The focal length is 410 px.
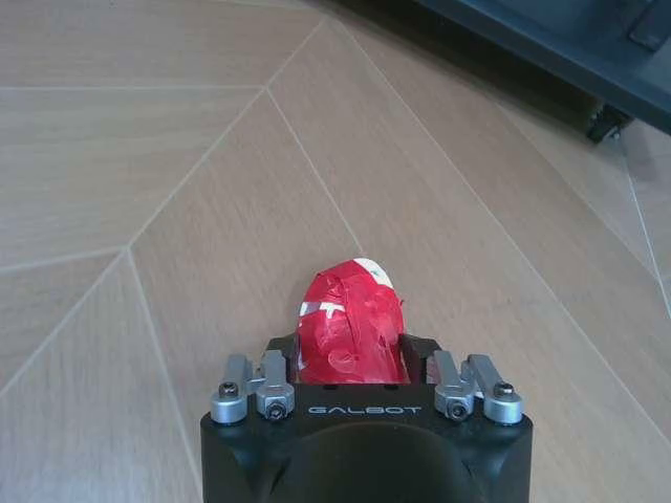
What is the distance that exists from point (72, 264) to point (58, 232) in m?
0.02

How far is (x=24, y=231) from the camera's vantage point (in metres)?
0.20

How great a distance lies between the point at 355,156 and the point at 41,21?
8.96 inches

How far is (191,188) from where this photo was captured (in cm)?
24.1

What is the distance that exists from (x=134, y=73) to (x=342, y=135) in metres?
0.15

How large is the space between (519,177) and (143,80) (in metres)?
0.30

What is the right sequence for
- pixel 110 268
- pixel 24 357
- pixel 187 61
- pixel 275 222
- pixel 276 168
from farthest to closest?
pixel 187 61
pixel 276 168
pixel 275 222
pixel 110 268
pixel 24 357

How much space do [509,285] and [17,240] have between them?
0.28 metres

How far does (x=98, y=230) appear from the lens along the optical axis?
0.689ft

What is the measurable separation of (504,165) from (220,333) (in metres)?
0.27

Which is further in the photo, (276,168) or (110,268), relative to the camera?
(276,168)

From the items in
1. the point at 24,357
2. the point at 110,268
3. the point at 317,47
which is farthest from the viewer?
the point at 317,47

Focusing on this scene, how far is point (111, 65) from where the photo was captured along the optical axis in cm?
27.2

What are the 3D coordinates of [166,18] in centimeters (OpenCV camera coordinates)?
(-12.7, -18.3, 31.5)

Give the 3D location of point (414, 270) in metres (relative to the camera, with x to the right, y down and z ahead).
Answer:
(0.053, 0.010, 0.259)

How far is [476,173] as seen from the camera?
328 millimetres

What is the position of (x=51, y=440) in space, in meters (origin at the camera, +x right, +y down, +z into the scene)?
(-0.108, 0.072, 0.159)

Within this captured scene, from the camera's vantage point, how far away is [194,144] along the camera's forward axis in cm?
26.0

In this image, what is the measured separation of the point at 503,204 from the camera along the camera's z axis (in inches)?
12.49

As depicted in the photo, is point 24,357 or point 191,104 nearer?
point 24,357

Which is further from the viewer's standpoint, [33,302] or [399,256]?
[399,256]

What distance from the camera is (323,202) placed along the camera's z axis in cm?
26.6

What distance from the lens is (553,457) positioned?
21.9 centimetres
